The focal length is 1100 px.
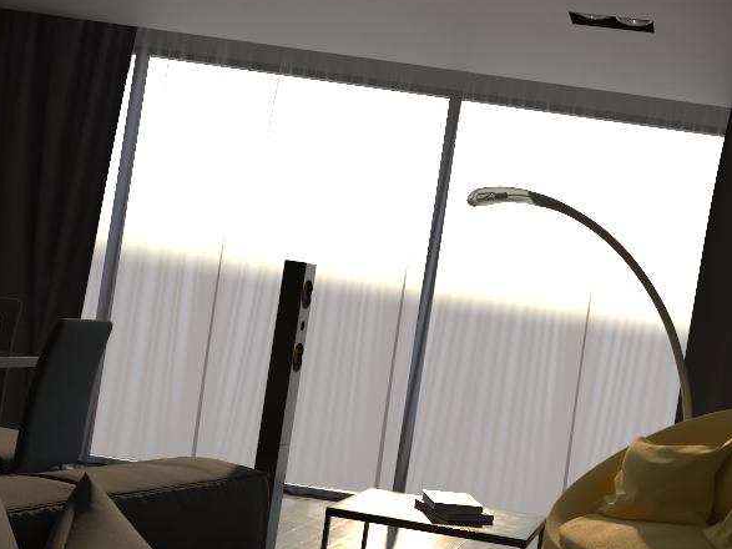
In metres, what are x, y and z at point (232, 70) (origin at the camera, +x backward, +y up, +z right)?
(-6.80, 1.20, -0.77)

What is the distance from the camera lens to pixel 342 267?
21.7 ft

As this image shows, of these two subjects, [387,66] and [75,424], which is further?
[387,66]

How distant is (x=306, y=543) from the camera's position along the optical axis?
5310mm

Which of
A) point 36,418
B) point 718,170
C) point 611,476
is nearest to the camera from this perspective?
point 36,418

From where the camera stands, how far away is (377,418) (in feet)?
21.4

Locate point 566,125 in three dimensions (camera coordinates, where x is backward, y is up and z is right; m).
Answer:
(-6.41, 0.88, 1.18)

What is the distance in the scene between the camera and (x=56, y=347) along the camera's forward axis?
4128 millimetres

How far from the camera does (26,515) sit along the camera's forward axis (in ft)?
7.81

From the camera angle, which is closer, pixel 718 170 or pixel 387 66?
pixel 718 170

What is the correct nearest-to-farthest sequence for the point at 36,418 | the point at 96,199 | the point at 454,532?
the point at 454,532 < the point at 36,418 < the point at 96,199

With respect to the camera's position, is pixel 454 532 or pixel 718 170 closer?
pixel 454 532

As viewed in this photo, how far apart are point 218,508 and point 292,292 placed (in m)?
0.84

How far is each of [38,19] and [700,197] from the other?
3.96 m

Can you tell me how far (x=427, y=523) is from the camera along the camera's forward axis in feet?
10.4

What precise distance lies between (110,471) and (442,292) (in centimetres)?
388

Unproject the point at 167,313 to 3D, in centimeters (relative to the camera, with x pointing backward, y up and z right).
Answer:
(-680, -24, -115)

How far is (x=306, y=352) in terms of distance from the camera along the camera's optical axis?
6655 millimetres

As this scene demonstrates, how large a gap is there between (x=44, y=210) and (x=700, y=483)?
13.8 feet

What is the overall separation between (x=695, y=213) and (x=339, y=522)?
2.66m

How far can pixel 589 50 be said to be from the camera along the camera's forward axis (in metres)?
5.12

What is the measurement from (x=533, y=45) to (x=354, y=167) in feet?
5.65

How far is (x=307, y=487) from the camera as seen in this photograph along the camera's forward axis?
658 centimetres
